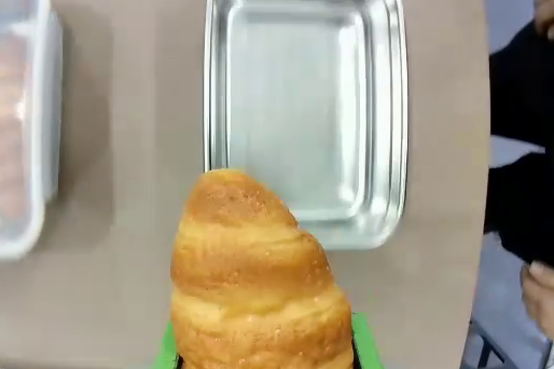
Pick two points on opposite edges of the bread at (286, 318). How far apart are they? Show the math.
Physical span ≈ 5.2 cm
Edges: (173, 324), (352, 315)
Span in pixels = √((352 − 173)² + (324 − 315)²) = 179 px
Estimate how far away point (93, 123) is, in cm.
26.9
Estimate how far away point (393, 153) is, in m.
0.252
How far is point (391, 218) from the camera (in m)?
0.245
